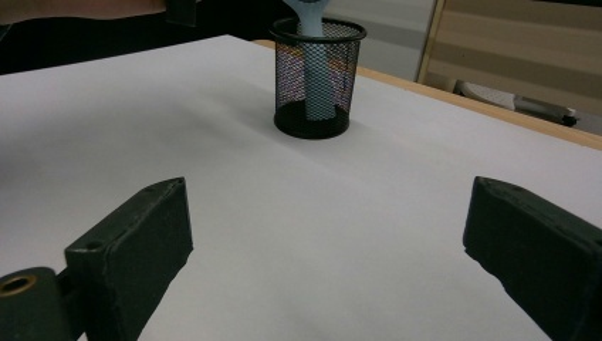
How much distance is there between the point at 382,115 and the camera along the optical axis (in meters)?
0.361

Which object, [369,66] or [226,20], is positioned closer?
[226,20]

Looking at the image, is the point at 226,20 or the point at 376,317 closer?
the point at 376,317

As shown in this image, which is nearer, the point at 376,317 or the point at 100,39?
the point at 376,317

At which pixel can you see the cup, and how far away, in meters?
[317,78], 0.275 meters

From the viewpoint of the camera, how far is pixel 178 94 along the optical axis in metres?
0.388

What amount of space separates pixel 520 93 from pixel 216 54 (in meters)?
1.219

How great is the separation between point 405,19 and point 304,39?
129.7cm

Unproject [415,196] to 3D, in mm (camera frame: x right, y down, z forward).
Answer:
(92, 20, 245)

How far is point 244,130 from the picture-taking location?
321 mm

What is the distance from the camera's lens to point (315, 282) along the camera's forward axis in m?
0.180

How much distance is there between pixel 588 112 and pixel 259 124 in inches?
51.91

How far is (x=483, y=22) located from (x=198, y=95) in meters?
1.242

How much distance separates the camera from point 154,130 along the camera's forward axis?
316mm

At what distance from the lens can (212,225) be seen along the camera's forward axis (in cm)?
21.4

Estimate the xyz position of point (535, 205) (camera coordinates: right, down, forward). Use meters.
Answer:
(0.057, 0.008, 0.074)

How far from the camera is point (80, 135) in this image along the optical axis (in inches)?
11.83

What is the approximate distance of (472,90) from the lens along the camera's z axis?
68.74 inches
